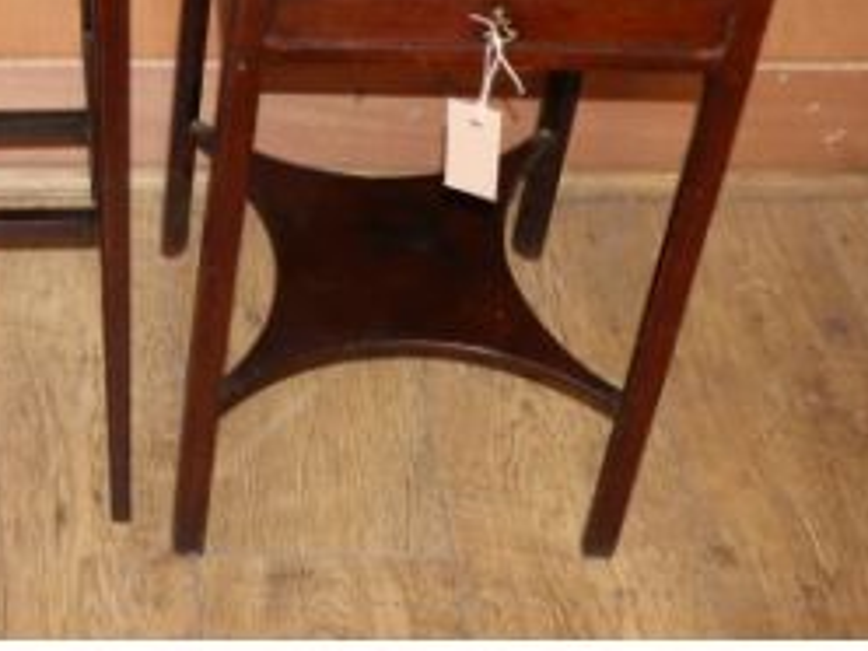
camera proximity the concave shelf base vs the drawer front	drawer front
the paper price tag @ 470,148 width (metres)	0.04
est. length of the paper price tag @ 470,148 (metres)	0.07
